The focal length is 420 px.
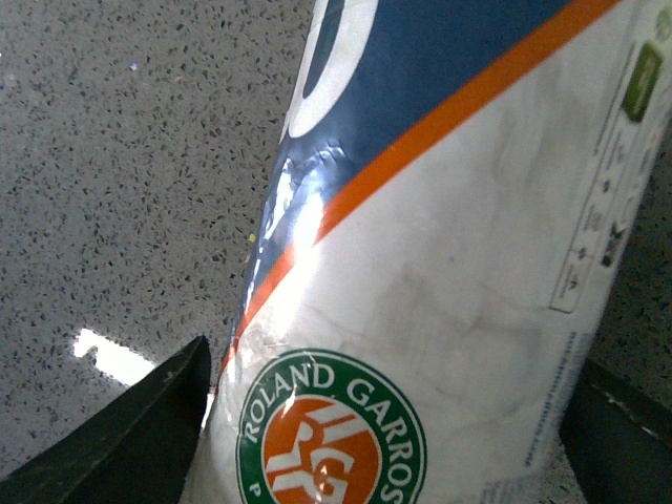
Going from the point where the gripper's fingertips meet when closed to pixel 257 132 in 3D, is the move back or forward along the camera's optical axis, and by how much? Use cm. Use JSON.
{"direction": "forward", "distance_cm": 4.6}

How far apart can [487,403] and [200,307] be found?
0.111m

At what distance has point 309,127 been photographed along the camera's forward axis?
0.072 m

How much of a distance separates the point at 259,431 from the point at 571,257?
0.059 m

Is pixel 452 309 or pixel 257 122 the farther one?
pixel 257 122

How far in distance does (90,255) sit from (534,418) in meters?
0.166

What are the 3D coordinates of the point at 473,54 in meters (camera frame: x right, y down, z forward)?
(0.020, -0.029, 0.060)

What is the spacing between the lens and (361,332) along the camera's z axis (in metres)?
0.066

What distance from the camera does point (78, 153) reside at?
0.563ft

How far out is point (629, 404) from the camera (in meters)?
0.074

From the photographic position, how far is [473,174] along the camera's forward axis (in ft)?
0.202

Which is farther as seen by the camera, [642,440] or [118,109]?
[118,109]

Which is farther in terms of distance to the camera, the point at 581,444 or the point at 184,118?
the point at 184,118

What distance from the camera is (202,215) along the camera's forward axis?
151 mm

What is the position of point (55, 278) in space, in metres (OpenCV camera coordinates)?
(-0.117, 0.009, 0.172)

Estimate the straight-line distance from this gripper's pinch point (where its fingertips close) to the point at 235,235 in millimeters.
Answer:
70

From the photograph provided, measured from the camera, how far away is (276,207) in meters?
0.075

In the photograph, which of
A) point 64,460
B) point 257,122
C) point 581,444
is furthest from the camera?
point 257,122

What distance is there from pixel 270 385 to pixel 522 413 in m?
0.042

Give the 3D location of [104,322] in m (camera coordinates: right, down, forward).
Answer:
(-0.091, 0.026, 0.163)

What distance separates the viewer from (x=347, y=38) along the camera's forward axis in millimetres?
68

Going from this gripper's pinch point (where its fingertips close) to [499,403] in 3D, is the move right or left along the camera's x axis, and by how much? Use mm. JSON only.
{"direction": "right", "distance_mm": 19}

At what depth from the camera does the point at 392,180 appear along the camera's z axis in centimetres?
6.4

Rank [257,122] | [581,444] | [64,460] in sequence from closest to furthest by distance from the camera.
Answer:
1. [64,460]
2. [581,444]
3. [257,122]

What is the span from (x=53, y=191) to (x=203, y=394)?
0.444 feet

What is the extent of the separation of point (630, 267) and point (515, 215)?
7.1 centimetres

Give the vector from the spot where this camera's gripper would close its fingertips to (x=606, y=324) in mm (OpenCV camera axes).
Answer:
(65, -4, 11)
